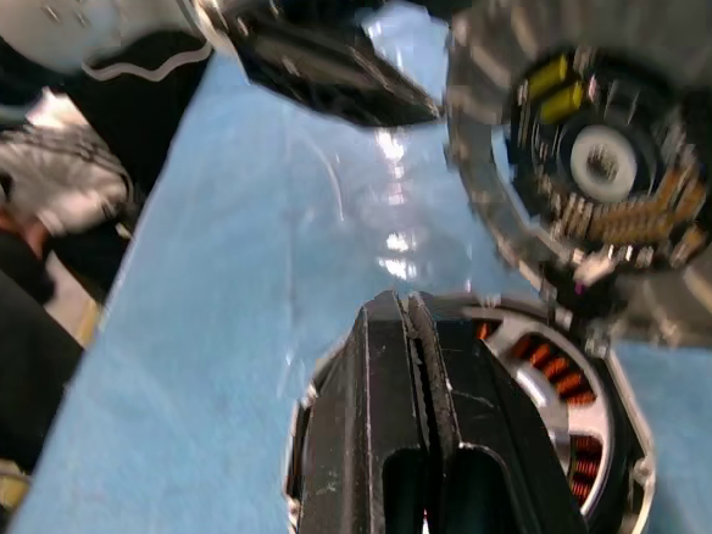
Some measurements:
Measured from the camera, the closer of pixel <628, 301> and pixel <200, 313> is pixel <628, 301>.
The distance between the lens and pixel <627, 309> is 10.2 centimeters.
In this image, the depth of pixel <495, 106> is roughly 10.7 centimeters.
